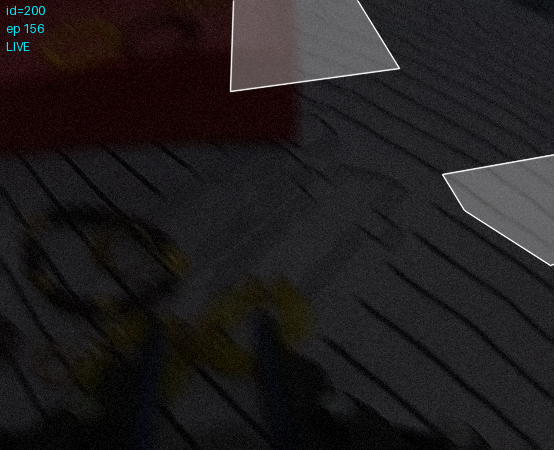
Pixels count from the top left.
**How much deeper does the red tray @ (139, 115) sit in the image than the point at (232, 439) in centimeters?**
About 5.5 centimetres further away.

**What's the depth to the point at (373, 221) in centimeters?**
It's roughly 16.2 centimetres from the lens.

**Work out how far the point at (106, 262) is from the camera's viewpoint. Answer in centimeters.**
It's about 15.1 centimetres away.

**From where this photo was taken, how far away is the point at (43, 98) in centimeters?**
Roughly 15.7 centimetres.

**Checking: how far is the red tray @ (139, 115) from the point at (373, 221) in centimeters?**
11.0 centimetres

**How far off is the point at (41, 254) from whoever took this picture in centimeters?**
15.4 centimetres or so.

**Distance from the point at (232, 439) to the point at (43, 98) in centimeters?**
I'd say 16.1 centimetres.

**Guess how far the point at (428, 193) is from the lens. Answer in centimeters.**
I'd estimate 17.0 centimetres.

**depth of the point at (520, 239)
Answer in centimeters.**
Estimated at 15.5 centimetres.

